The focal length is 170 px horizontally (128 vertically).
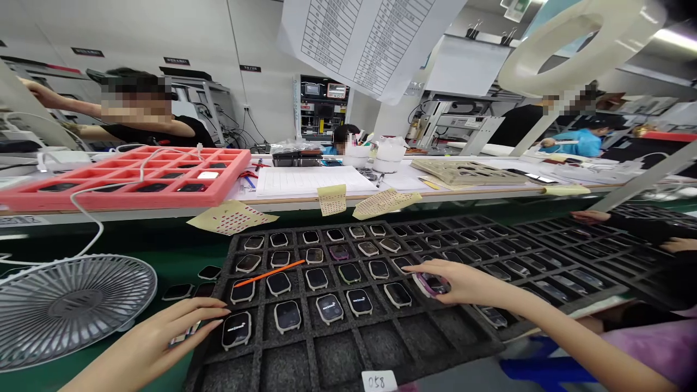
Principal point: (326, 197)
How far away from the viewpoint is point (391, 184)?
500mm

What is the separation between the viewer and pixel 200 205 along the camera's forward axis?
328 mm

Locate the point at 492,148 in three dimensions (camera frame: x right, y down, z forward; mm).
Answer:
(1072, -420, 1119)

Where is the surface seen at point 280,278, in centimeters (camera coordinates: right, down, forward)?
(-9.0, 21.3, 34.3)

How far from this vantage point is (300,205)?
42.1cm

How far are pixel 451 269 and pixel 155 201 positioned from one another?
53.0 centimetres

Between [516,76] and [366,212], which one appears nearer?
[516,76]

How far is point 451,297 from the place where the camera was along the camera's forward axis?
10.99 inches

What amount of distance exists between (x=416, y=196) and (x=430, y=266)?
22.3cm

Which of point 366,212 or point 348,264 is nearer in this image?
point 348,264

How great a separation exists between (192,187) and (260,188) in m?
0.13

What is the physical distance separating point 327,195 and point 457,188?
0.41m

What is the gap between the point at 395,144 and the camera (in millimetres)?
543

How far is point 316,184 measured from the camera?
45.9 cm

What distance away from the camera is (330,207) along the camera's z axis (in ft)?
1.42

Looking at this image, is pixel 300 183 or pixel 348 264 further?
pixel 300 183

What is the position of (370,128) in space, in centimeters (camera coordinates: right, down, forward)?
(79.9, -167.4, 315.8)

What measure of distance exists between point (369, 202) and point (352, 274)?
0.731ft

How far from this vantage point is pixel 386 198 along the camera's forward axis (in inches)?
17.74

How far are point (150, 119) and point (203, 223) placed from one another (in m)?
0.88

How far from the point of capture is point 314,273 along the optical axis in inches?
14.31
